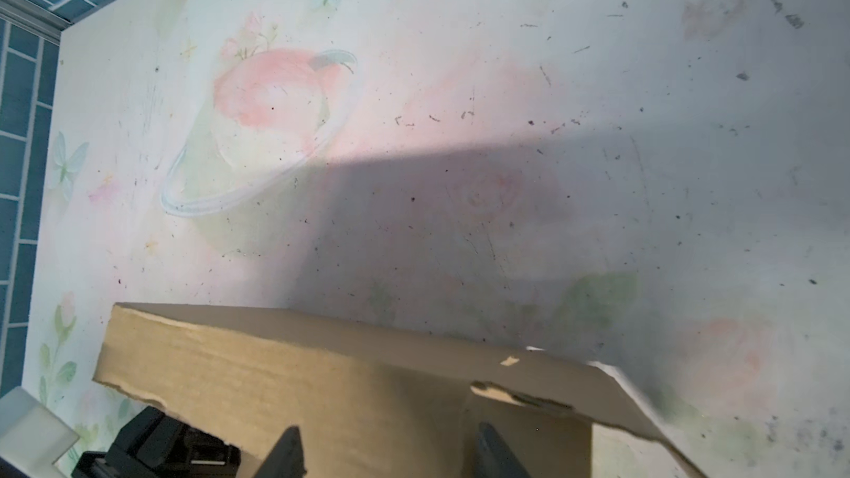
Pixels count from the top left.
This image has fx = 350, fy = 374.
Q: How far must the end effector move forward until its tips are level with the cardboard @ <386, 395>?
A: 19 mm
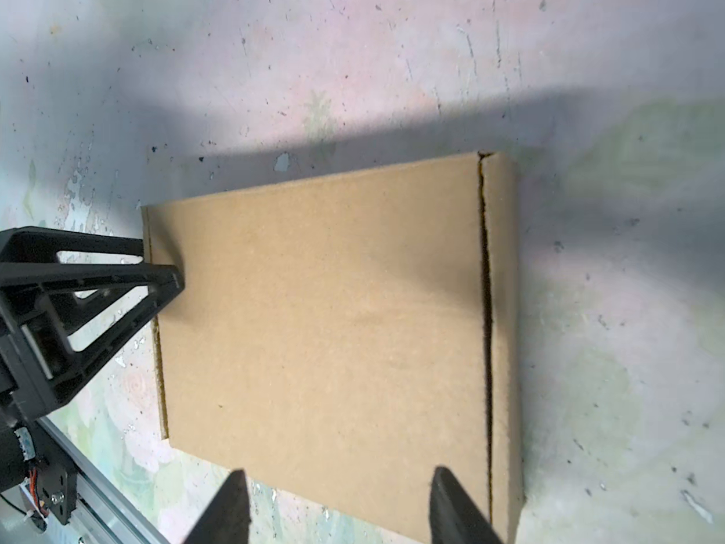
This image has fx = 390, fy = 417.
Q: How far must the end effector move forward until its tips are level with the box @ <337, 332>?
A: 71 mm
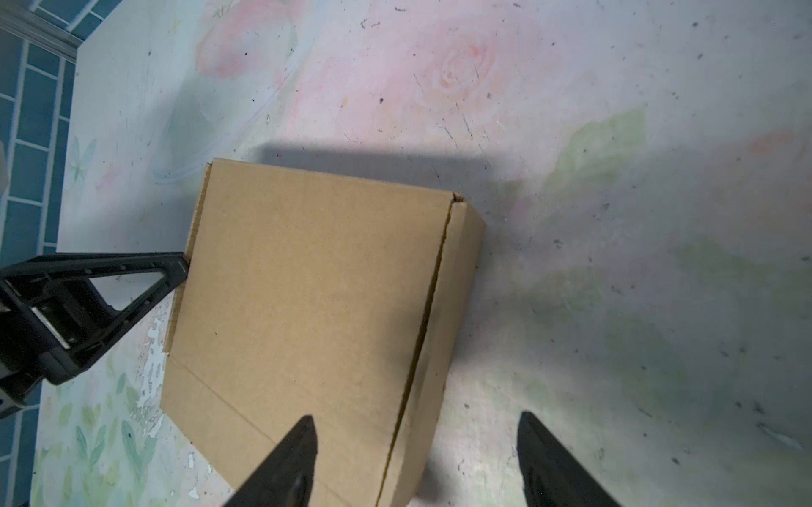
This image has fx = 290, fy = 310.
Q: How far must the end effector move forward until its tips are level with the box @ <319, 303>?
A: 63 mm
